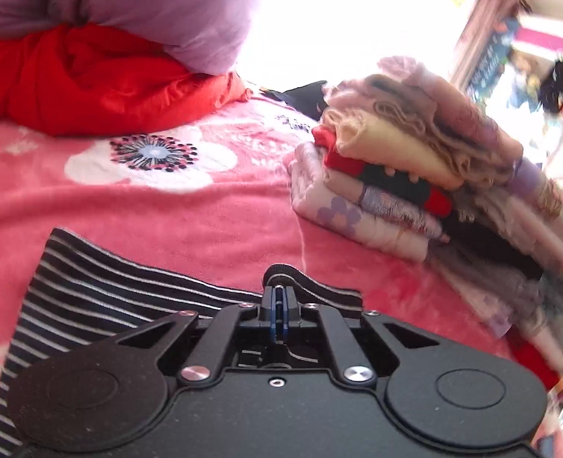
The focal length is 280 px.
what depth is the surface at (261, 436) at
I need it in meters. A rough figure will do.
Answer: That's 0.04 m.
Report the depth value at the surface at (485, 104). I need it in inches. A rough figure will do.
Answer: Close to 56 in.
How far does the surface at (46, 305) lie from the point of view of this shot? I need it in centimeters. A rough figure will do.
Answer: Roughly 12 cm.
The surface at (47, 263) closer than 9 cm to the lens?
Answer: nope
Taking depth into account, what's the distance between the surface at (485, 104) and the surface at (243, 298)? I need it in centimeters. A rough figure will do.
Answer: Looks like 215 cm.
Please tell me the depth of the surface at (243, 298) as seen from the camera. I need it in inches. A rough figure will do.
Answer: I'd say 8 in.
